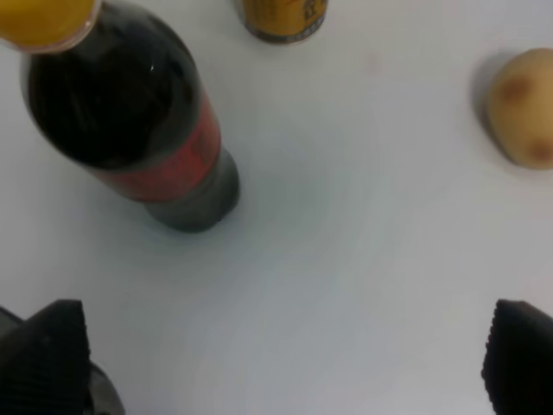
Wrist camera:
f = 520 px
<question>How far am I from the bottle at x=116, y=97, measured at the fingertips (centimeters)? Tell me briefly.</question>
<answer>9.6cm away.</answer>
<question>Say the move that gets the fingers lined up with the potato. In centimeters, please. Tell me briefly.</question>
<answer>14.5cm right and 1.2cm up.</answer>
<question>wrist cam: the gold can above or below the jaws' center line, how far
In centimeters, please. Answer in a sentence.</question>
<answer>I'd say 5.7cm up.</answer>
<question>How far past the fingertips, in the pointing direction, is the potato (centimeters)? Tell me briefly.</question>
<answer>Around 22.1cm to go.</answer>
